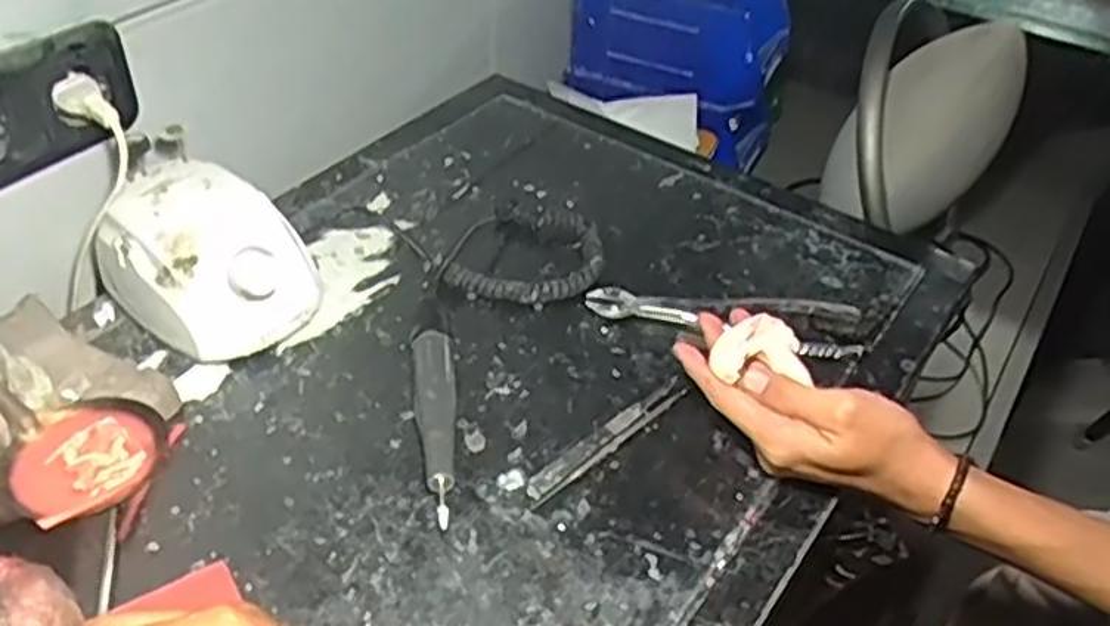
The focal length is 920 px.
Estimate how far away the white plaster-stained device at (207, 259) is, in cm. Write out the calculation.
Edges: (127, 181), (286, 340)
Real span ~ 15.4 cm
Apparent span = sqrt((286 - 127)**2 + (340 - 181)**2) = 225 px
Distance = focal length * real span / apparent span = 920 * 15.4 / 225 = 63.0 cm
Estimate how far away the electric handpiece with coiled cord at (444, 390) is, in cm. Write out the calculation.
Edges: (416, 240), (445, 530)
Real span ~ 20.2 cm
Apparent span = sqrt((445 - 416)**2 + (530 - 240)**2) = 291 px
Distance = focal length * real span / apparent span = 920 * 20.2 / 291 = 63.9 cm
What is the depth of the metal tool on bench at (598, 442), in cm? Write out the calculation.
Edges: (527, 496), (687, 383)
Real span ~ 12.4 cm
Apparent span = sqrt((687 - 527)**2 + (496 - 383)**2) = 196 px
Distance = focal length * real span / apparent span = 920 * 12.4 / 196 = 58.2 cm
